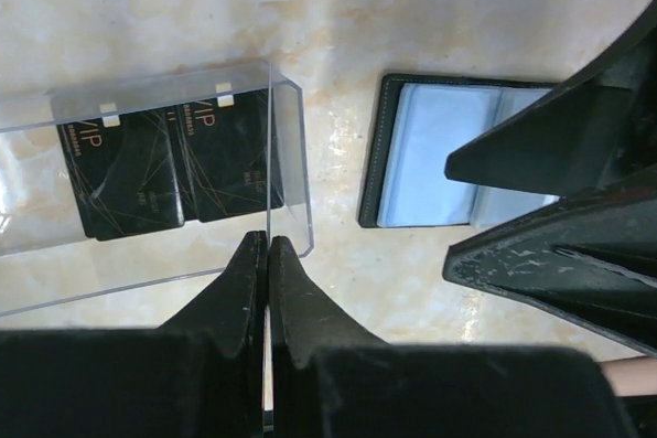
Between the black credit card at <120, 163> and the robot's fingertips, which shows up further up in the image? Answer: The black credit card at <120, 163>
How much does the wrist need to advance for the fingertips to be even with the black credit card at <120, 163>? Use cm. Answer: Roughly 10.4 cm
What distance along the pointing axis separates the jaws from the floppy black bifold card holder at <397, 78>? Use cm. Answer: Roughly 15.3 cm
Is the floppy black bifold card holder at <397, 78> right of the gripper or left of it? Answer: Right
